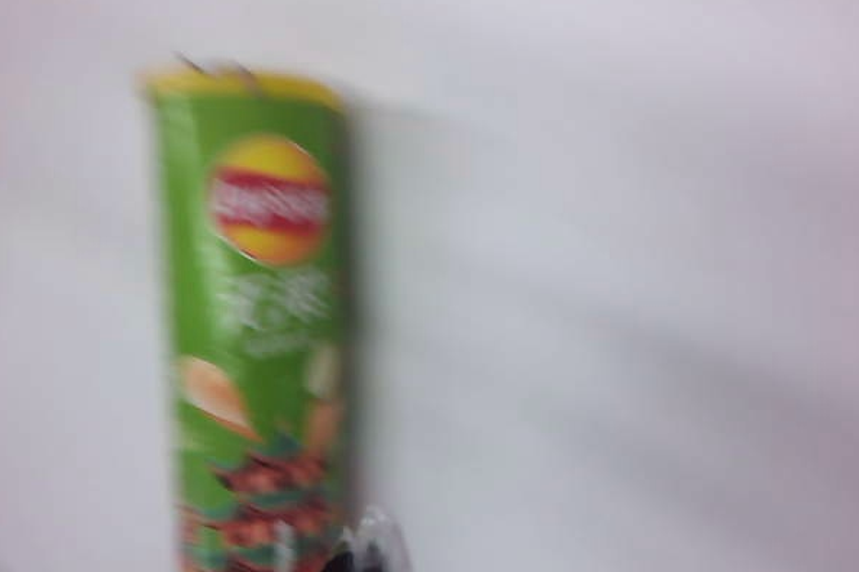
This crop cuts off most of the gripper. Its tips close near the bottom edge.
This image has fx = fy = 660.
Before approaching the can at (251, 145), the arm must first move 47 mm left and 11 mm up.
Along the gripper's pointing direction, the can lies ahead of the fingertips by 153 mm.
